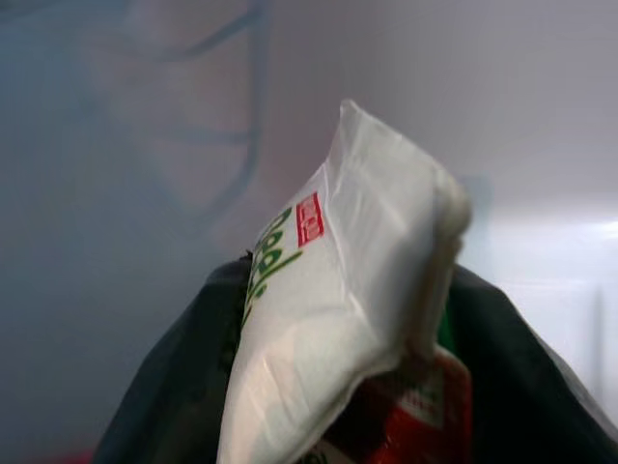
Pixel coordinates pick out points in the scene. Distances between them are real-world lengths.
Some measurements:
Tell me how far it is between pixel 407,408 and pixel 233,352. 3.1 cm
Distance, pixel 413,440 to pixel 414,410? About 0.4 cm, straight-line.
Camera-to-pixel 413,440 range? Estimated at 6.3 cm.
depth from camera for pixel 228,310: 7.0 cm, roughly.
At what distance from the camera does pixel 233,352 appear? 6.6 cm, roughly.
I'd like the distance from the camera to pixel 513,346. Estimated at 6.3 cm.
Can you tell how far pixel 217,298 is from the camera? About 7.3 cm.
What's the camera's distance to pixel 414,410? The depth is 6.4 cm.
